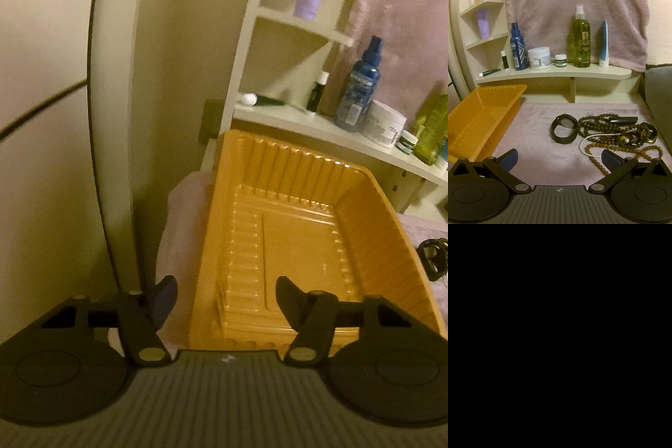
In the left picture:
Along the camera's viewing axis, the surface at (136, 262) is 596 millimeters out.
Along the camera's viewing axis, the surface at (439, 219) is 413 millimeters out.
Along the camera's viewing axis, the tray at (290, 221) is 294 millimeters out.
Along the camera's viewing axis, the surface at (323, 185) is 314 millimeters out.
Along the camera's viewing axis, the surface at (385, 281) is 219 millimeters out.
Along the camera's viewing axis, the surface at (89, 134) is 339 millimeters out.
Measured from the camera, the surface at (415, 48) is 238 millimeters away.
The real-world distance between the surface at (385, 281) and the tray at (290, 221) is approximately 130 millimeters.
